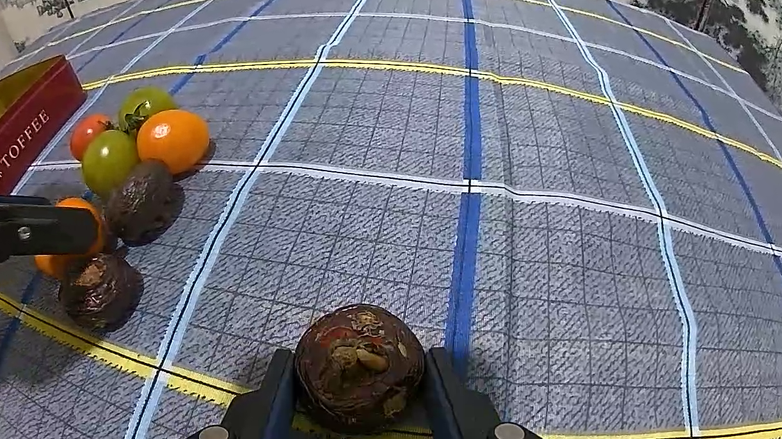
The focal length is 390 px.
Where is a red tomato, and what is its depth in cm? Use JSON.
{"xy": [93, 124], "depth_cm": 19.2}
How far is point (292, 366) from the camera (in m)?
0.109
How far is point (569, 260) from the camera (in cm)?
14.5
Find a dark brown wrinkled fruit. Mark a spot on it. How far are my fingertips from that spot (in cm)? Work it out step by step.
Where the fingertips would meet: pixel (361, 368), depth ≈ 12.9 cm
Dark brown wrinkled fruit: pixel (356, 358), depth ≈ 10.3 cm
Ahead = object depth − fingertip depth = 10.3 − 12.9 = -2.6 cm
Right of the fingertips ≈ -0.2 cm
Down from the fingertips ≈ -1.0 cm
Total distance = √(ahead² + right² + down²) = √((-2.6)² + (-0.2)² + (-1.0)²) = 2.8 cm
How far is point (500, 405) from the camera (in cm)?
11.6
